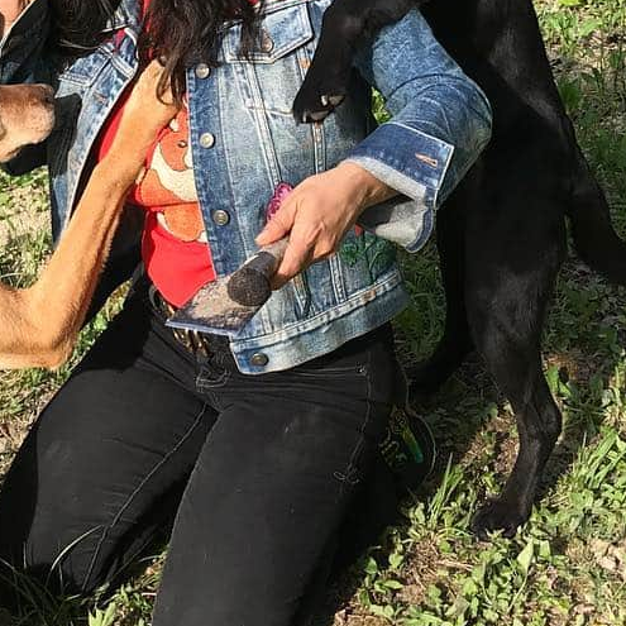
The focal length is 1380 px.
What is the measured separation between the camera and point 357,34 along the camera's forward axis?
2.93 meters

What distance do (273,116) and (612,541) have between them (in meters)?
1.36

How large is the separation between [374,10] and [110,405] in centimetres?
120

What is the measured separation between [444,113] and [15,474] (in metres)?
1.50

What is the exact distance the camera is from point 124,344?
354cm

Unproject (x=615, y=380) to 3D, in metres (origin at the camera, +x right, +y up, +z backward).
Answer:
(0.83, -0.18, -3.86)

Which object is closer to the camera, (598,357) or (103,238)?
(103,238)

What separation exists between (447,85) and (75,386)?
4.26 ft

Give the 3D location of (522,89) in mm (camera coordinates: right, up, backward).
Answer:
(497, 531, -3276)

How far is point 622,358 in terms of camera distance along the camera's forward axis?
395cm

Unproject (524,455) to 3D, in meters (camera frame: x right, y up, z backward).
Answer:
(0.52, -0.35, -3.46)

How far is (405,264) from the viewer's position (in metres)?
4.41

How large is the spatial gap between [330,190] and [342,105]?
0.49 m

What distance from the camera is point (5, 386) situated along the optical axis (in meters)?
4.06

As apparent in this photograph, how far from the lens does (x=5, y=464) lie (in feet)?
12.8

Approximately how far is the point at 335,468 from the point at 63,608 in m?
0.78

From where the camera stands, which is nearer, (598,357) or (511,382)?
(511,382)

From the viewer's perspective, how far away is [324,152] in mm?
3034

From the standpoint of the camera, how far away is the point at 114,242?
11.4 feet

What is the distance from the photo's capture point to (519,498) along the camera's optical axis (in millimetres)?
3496

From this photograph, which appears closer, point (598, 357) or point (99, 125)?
point (99, 125)
